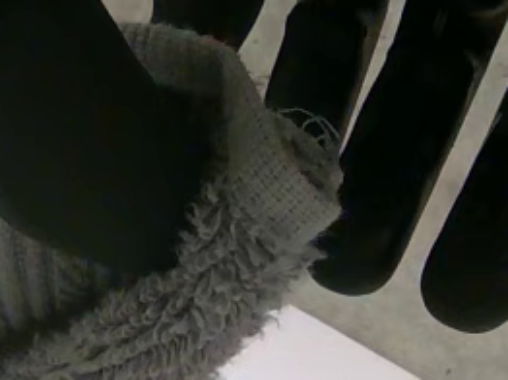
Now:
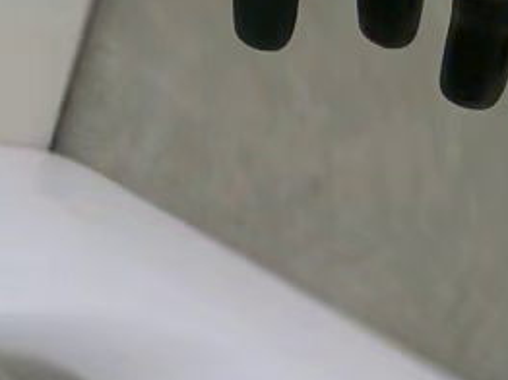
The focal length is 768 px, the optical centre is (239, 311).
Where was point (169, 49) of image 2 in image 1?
out of view
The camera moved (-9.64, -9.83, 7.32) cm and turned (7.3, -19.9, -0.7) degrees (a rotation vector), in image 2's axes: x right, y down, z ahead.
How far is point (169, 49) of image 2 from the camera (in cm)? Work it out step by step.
Same point in image 1: out of view, so can't triangulate
Estimated depth ≈ 84.6 cm
